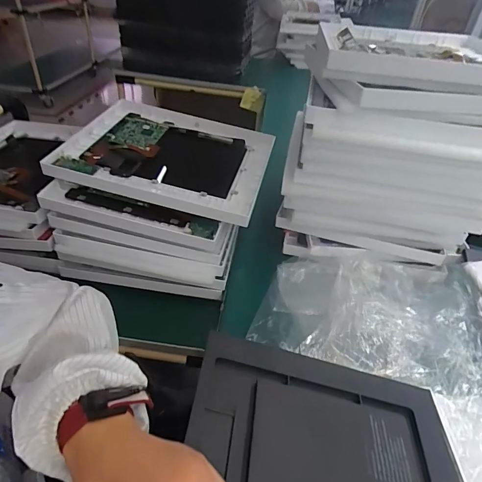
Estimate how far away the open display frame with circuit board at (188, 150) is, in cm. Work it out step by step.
Endpoints: (40, 160), (252, 213)
Physical span ≈ 36.9 cm
Apparent span = √((252 - 40)² + (213 - 160)²) = 219 px
Focal length ≈ 360 px
Distance from the camera = focal length × physical span / apparent span = 360 × 36.9 / 219 = 60.7 cm
